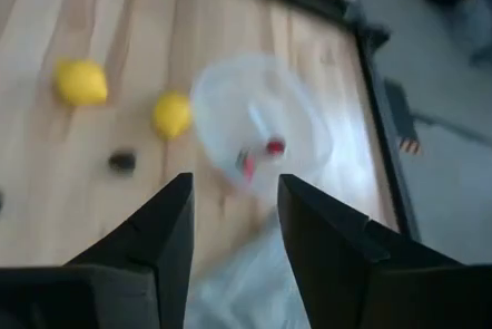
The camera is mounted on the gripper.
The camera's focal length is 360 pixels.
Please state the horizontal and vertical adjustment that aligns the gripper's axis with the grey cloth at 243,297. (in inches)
The alignment correction needed for the grey cloth at 243,297 in the gripper's frame is 0.8 inches right and 8.3 inches down.

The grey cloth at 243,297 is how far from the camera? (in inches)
The grey cloth sits 13.3 inches from the camera.

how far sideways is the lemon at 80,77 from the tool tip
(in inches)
Laterally, the lemon at 80,77 lies away from the gripper tips by 5.4 inches left.

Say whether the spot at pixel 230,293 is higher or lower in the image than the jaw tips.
The spot at pixel 230,293 is lower in the image.

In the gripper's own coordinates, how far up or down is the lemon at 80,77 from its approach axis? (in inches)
The gripper's vertical error to the lemon at 80,77, expressed in its own frame, is 0.9 inches down.

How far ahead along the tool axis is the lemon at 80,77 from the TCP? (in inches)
In the pointing direction, the distance still to close between the jaws and the lemon at 80,77 is 9.9 inches.

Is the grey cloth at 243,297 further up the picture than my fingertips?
No.

